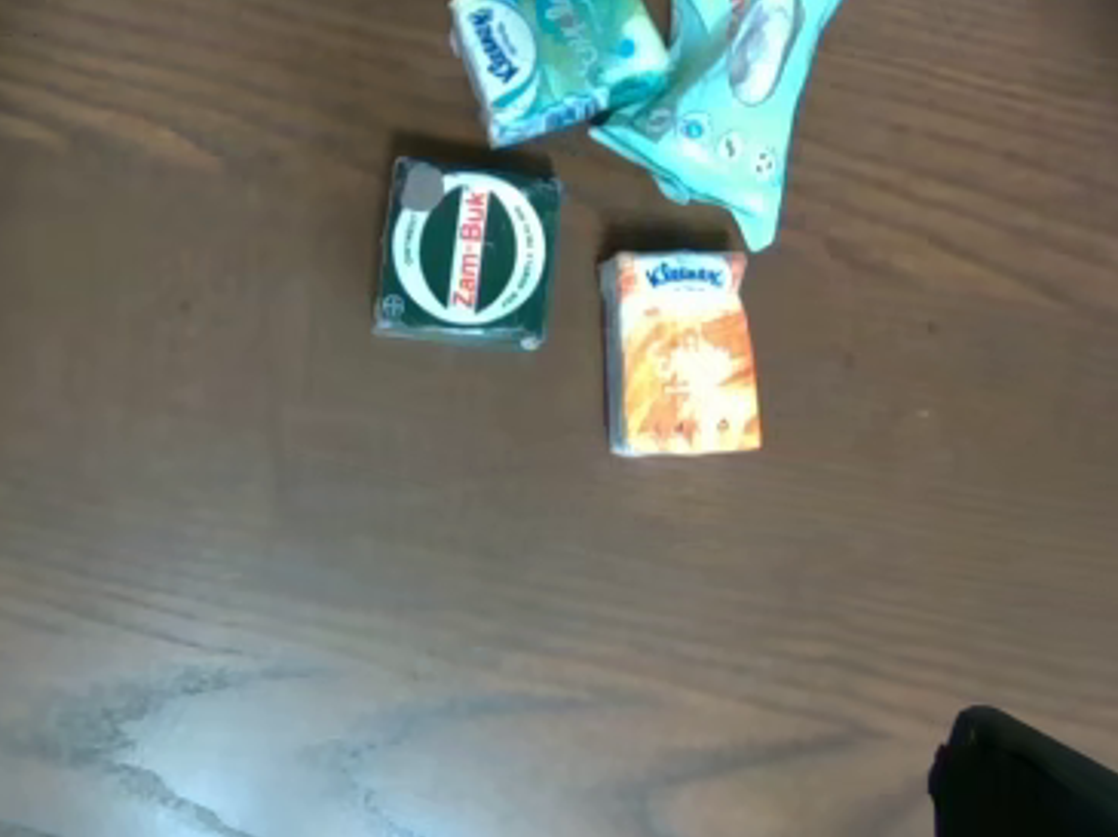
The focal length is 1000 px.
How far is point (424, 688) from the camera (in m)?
0.37
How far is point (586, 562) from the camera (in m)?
0.38
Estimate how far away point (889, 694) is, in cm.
38.9
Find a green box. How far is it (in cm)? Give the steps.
Location: (476, 216)
Edge pixels: (457, 341), (478, 170)
Size in the image = √((478 - 457)² + (341 - 170)²) = 172 px
True size ≈ 6.3 cm
Depth = focal length × true size / size in the image = 1000 × 6.3 / 172 = 36.6 cm
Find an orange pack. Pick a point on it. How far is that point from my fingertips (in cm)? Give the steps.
Where the fingertips would meet: pixel (437, 768), depth ≈ 9.5 cm
Orange pack: pixel (678, 335), depth ≈ 35.6 cm
Ahead = object depth - fingertip depth = 35.6 - 9.5 = 26.1 cm
Right of the fingertips ≈ 8.4 cm
Down from the fingertips ≈ -6.2 cm
Straight-line distance = √(ahead² + right² + down²) = √(26.1² + 8.4² + (-6.2)²) = 28.1 cm
